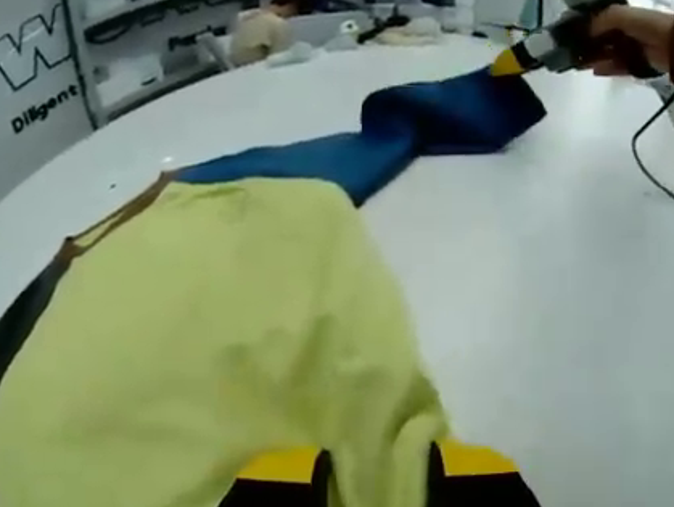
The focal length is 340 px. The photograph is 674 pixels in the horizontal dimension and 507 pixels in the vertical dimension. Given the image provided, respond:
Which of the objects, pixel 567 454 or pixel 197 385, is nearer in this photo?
pixel 567 454

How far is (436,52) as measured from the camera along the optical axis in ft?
2.826

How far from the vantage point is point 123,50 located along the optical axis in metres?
1.741

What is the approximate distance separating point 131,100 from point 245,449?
2.034 meters

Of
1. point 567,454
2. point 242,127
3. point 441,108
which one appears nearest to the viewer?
point 567,454

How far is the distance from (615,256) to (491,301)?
111mm

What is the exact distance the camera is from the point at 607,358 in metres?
0.123

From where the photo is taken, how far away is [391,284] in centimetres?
17.0

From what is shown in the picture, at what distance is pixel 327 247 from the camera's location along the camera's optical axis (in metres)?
0.199

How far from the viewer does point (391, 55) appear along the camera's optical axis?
2.662 feet

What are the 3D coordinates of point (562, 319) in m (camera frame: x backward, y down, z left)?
(-0.145, 0.031, -0.115)

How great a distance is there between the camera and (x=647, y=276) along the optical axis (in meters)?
0.158

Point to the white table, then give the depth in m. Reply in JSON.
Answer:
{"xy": [571, 308], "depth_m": 0.150}

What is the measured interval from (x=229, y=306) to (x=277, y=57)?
90.5 cm

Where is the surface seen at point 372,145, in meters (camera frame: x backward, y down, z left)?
(-0.308, -0.101, -0.031)

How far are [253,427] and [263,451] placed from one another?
0.011 meters

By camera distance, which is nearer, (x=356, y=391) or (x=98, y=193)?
(x=356, y=391)

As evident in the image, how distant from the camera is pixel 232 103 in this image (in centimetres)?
54.5
